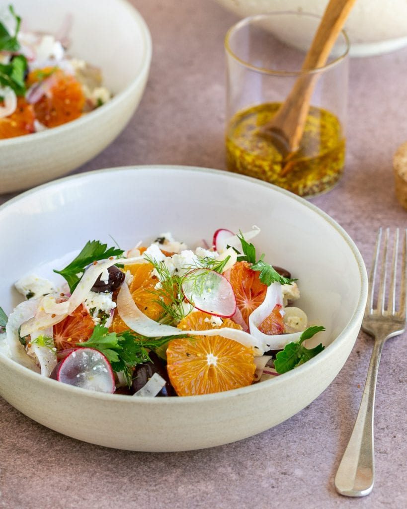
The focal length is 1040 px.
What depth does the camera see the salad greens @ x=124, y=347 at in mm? Approximately 532 millimeters.
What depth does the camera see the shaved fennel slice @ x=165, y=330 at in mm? Approximately 534 millimeters.
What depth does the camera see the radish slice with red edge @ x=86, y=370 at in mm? Approximately 527 millimeters.
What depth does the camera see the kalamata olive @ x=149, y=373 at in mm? Approximately 527 millimeters.
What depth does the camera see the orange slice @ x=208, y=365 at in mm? Approximately 525 millimeters.
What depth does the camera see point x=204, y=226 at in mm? Approximately 657 millimeters.
